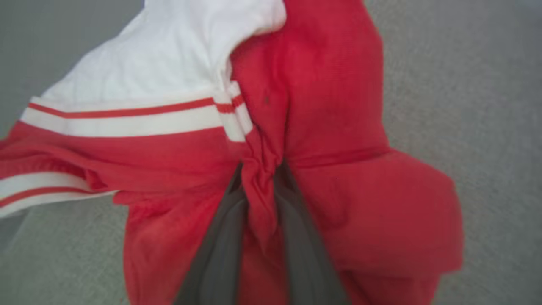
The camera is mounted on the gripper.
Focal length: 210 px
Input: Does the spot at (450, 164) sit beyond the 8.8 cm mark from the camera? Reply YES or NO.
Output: YES
